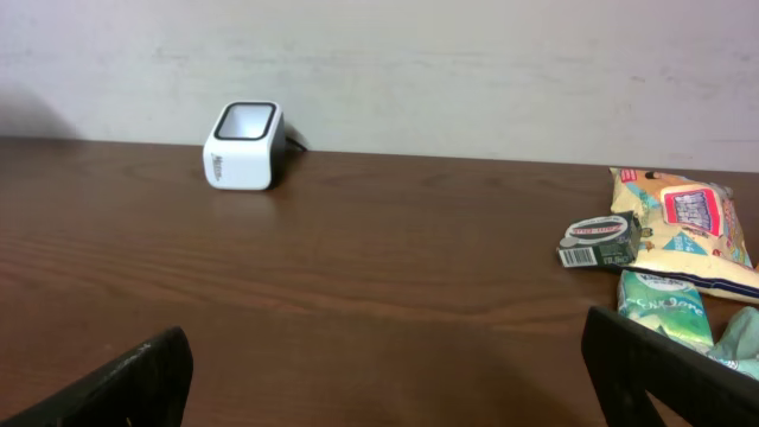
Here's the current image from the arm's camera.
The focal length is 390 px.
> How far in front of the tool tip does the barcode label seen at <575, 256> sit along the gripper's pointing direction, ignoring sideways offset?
242 mm
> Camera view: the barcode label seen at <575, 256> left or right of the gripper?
Right
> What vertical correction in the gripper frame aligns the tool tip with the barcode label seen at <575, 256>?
Down by 118 mm
